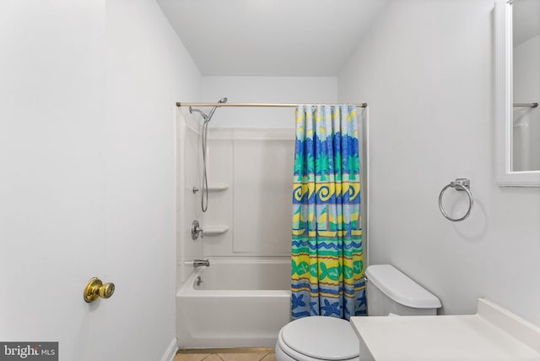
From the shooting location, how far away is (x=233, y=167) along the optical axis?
284cm

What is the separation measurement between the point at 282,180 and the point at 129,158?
69.5 inches

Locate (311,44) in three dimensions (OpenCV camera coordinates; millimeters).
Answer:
(350, -1139, 2195)

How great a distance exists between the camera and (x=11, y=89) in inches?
20.9

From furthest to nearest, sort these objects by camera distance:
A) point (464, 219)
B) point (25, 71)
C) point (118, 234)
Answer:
point (118, 234), point (464, 219), point (25, 71)

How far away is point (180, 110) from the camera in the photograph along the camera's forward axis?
207cm

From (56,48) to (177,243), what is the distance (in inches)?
62.3

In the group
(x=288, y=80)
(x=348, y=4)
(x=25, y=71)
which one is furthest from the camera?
(x=288, y=80)

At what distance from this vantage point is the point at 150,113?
5.11 ft

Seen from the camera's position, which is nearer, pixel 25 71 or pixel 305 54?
pixel 25 71

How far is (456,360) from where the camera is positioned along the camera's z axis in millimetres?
718

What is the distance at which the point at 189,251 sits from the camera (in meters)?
2.24

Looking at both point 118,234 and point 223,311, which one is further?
point 223,311

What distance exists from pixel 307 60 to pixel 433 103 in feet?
5.01

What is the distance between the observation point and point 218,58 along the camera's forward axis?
2457mm

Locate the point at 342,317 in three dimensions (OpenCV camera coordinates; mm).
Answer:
(532, 995, 1907)

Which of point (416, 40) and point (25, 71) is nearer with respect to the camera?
point (25, 71)

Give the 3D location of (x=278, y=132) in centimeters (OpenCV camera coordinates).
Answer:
(10, -52, 284)

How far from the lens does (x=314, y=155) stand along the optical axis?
1.92 meters

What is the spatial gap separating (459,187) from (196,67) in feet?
8.01

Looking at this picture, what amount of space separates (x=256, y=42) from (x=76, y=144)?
1.85m

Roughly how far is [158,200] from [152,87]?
2.28ft

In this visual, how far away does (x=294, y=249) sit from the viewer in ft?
6.32
